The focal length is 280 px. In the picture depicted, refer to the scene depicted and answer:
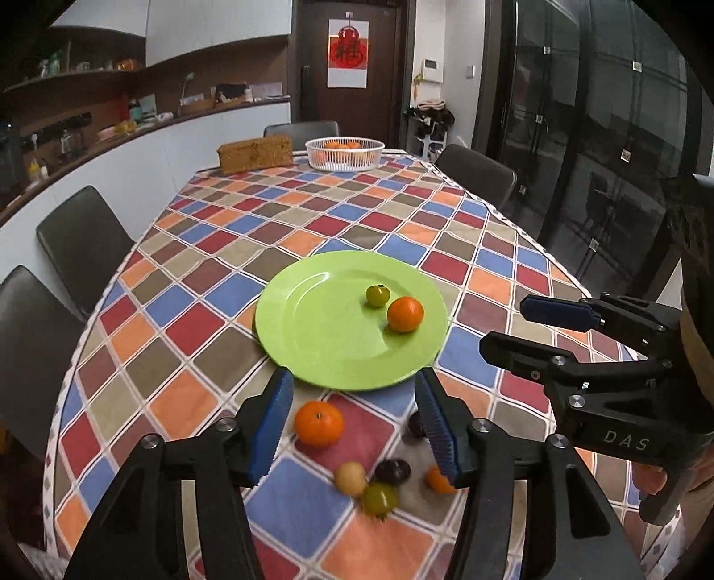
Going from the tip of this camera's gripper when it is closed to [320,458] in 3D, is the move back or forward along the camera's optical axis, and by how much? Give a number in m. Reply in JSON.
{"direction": "forward", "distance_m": 0.073}

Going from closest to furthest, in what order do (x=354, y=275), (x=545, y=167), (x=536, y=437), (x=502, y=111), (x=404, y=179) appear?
(x=536, y=437)
(x=354, y=275)
(x=404, y=179)
(x=545, y=167)
(x=502, y=111)

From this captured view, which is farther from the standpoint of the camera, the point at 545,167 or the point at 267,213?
the point at 545,167

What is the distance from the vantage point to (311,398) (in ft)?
0.808

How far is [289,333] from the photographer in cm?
29.0

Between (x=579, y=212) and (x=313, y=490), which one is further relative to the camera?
(x=579, y=212)

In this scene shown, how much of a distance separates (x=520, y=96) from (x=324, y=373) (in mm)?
1977

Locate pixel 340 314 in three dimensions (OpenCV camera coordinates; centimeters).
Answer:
(-1.6, 1.4, 32.2)

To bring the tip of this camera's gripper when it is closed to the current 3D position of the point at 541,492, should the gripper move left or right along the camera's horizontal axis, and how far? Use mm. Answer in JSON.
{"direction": "right", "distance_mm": 56}

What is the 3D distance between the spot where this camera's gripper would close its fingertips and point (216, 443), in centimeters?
7.5

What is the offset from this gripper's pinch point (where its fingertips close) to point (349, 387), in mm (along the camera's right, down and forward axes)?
(-4, 40, 105)

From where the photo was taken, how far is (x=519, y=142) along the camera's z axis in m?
1.322

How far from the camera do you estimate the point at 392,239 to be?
46.3 centimetres

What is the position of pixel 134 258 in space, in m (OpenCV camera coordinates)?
(-0.450, -0.093, 0.425)

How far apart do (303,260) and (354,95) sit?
2231mm

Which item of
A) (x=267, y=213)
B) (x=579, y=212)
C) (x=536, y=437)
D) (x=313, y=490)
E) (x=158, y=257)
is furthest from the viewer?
(x=579, y=212)

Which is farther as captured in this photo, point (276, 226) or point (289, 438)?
point (276, 226)

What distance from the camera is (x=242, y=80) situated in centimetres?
138.2

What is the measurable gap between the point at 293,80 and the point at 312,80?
0.209m

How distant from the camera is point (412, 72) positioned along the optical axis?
1601 millimetres

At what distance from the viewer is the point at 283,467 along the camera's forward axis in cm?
19.5

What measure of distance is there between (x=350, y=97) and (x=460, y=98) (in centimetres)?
90.7

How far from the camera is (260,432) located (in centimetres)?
8.0

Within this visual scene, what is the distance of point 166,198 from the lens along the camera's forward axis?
1413 mm

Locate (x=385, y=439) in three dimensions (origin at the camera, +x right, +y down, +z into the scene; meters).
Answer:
(0.028, 0.119, 0.218)

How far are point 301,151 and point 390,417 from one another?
3.592 ft

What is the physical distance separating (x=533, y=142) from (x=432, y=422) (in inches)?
72.60
